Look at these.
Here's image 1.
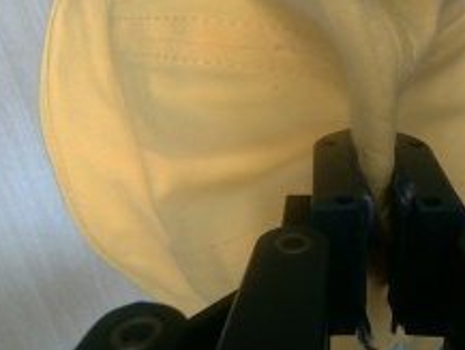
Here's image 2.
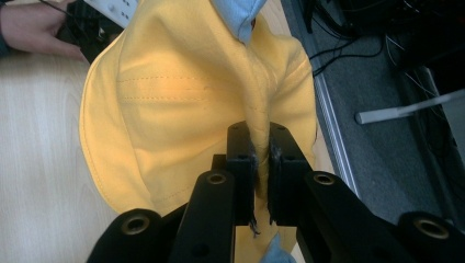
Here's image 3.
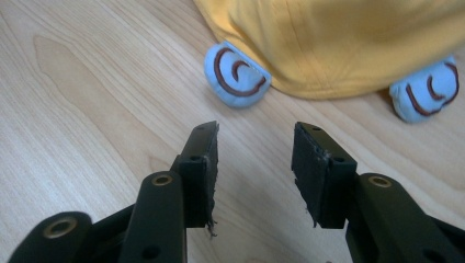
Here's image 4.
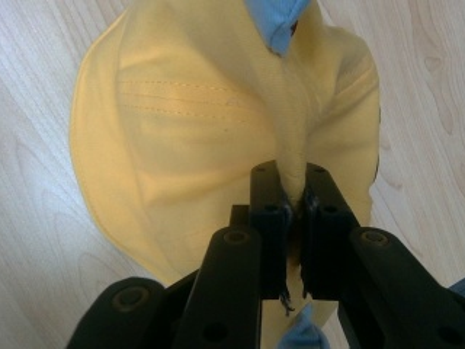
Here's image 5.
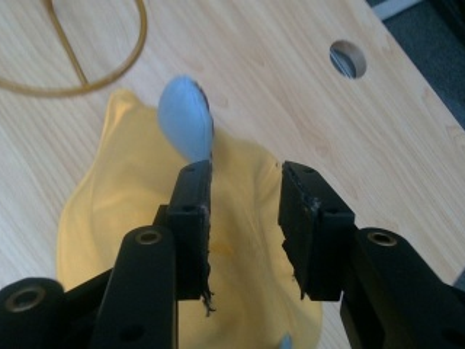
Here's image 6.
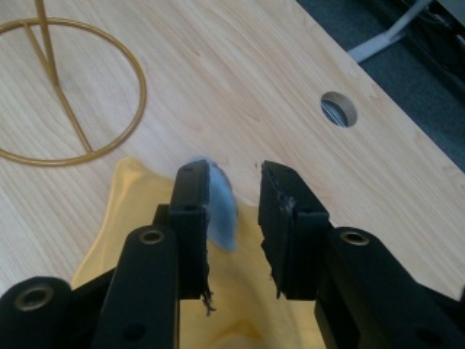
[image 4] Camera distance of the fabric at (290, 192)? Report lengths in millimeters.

Approximately 94 millimetres.

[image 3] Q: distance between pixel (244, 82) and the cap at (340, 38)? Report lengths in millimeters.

Approximately 60 millimetres.

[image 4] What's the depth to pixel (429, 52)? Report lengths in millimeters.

It's roughly 230 millimetres from the lens.

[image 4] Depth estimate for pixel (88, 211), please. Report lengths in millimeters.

Somewhere near 202 millimetres.

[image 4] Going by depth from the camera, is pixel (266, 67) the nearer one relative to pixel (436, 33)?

Yes.

